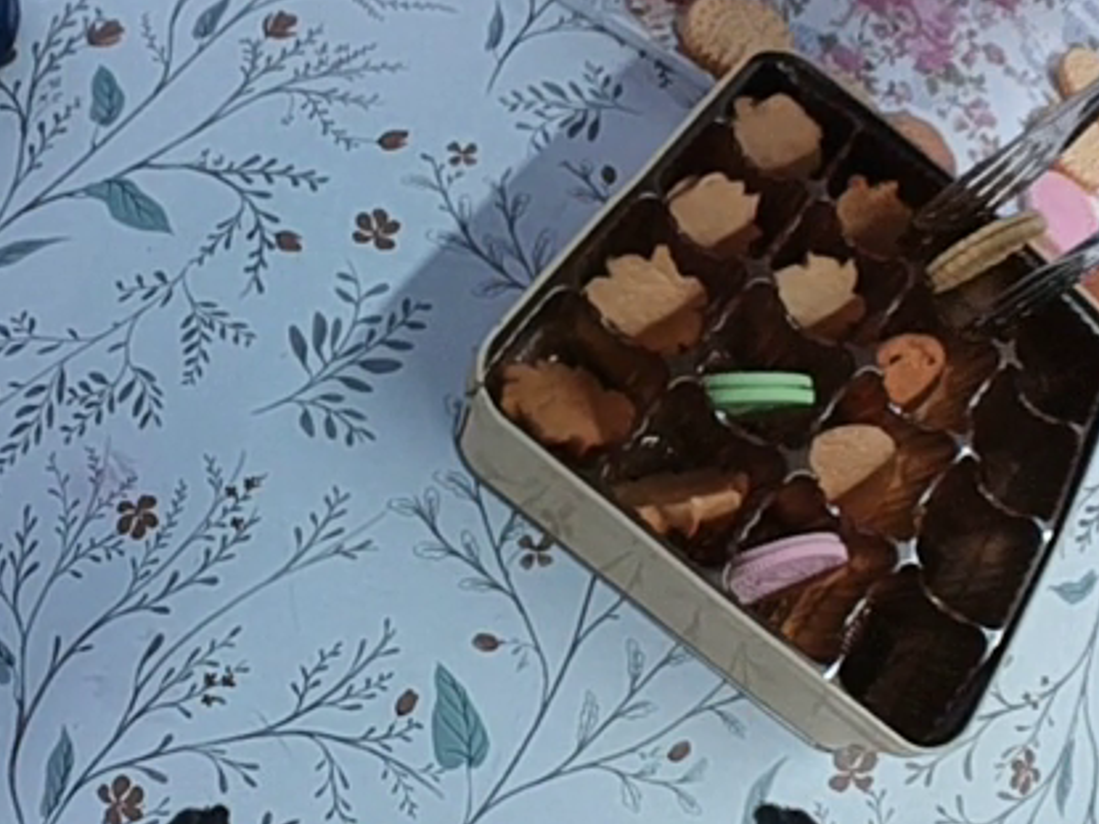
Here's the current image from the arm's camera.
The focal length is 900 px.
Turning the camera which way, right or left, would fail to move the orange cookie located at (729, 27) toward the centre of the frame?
left
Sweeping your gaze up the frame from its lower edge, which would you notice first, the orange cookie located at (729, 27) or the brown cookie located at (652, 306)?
the brown cookie
